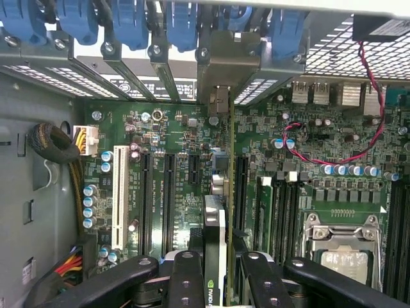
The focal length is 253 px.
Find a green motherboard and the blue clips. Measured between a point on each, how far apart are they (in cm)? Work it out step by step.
Green motherboard: at (257, 134), depth ≈ 22.1 cm
Blue clips: at (131, 23), depth ≈ 9.3 cm
Gap across the image ≈ 7.9 cm
Depth gap = 22.1 - 9.3 = 12.8 cm
Distance = √(gap across the image² + depth gap²) = √(7.9² + 12.8²) = 15.0 cm
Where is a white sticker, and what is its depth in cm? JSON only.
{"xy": [183, 68], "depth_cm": 12.2}
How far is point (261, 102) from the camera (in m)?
0.219
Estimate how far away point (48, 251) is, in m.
0.181
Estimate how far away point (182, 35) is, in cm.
9.7
